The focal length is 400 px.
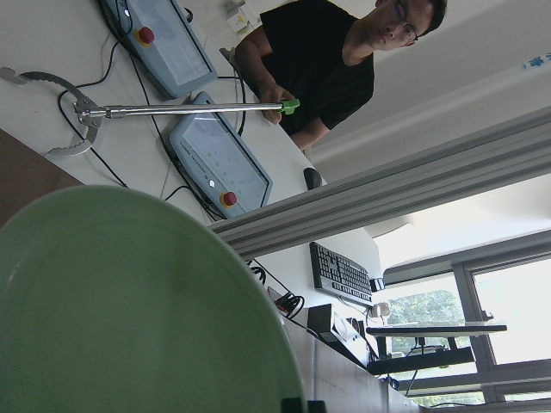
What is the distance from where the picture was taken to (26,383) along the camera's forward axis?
0.194 metres

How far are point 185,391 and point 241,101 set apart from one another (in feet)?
3.280

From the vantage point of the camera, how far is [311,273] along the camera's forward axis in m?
1.172

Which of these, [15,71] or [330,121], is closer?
[15,71]

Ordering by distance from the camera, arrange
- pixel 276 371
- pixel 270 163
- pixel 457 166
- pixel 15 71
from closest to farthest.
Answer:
pixel 276 371 < pixel 457 166 < pixel 15 71 < pixel 270 163

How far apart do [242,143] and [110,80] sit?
0.350m

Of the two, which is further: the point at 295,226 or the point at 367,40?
the point at 367,40

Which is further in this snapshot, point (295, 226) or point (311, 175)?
point (311, 175)

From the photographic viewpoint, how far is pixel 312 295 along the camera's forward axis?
1141 millimetres

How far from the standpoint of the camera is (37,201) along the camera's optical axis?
0.626 ft

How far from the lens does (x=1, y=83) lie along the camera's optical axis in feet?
1.754

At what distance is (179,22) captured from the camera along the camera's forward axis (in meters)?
0.906

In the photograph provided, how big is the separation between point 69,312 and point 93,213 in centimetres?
5.1

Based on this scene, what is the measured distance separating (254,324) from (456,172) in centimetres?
29.5

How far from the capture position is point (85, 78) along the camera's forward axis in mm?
665

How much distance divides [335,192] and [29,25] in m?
0.530

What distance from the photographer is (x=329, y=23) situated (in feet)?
4.544

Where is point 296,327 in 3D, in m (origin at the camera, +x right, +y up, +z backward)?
(0.041, -0.237, -0.801)

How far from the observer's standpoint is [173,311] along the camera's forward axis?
201 millimetres

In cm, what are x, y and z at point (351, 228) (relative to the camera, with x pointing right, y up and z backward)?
(9.2, -2.4, -48.6)

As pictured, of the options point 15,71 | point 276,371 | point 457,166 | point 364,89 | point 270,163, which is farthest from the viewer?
point 364,89

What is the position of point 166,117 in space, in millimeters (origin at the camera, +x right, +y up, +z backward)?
(-221, 185, -809)

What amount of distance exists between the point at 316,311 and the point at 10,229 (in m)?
0.953
